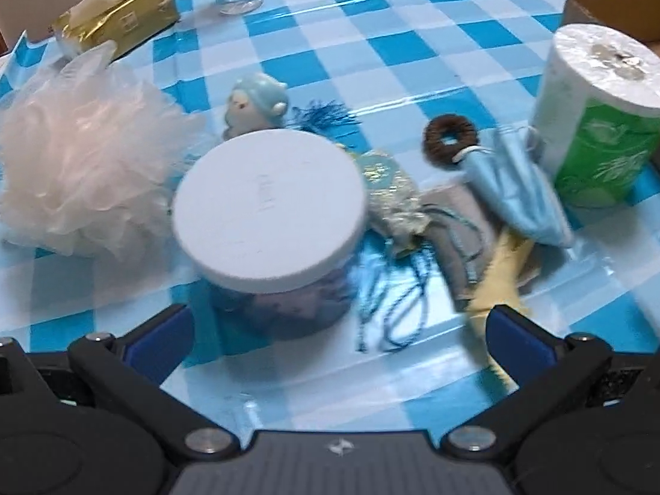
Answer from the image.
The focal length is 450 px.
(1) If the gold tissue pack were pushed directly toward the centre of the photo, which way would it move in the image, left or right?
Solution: right
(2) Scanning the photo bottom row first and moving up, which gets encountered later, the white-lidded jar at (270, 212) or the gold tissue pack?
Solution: the gold tissue pack
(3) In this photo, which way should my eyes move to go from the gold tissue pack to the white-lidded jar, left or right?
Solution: right
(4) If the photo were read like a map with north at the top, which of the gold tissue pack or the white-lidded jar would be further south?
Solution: the white-lidded jar
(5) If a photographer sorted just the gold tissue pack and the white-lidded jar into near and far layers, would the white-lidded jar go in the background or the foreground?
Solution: the foreground
